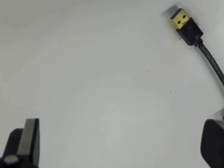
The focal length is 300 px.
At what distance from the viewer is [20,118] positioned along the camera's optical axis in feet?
0.910

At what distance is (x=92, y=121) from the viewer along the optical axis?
30.0 cm

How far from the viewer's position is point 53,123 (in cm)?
28.9

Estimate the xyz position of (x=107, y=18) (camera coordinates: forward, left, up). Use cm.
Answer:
(24.8, 0.5, 5.3)

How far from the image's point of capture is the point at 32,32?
238mm

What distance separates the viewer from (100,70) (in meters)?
0.271

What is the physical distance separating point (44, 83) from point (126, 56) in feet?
0.251

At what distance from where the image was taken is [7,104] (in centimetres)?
26.6

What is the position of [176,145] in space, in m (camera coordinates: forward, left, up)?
(0.342, -0.069, -0.068)

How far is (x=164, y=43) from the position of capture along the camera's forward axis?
272 millimetres

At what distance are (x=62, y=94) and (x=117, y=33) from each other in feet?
0.242

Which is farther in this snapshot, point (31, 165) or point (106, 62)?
point (106, 62)

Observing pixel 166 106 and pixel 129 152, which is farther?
pixel 129 152

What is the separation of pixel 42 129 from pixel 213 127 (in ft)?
0.587

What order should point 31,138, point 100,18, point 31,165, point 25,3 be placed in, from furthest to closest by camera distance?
point 100,18 > point 25,3 > point 31,138 > point 31,165

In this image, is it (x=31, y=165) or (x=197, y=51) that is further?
(x=197, y=51)

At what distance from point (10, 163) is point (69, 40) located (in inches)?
6.27

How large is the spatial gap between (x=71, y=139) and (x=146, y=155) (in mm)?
89

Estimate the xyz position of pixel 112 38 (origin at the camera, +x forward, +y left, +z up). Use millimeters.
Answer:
(258, 0, 39)

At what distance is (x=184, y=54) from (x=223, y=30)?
0.121 feet

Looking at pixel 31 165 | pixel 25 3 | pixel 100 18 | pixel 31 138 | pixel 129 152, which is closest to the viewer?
pixel 31 165

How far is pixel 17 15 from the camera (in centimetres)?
22.8

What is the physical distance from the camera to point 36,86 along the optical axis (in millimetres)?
264
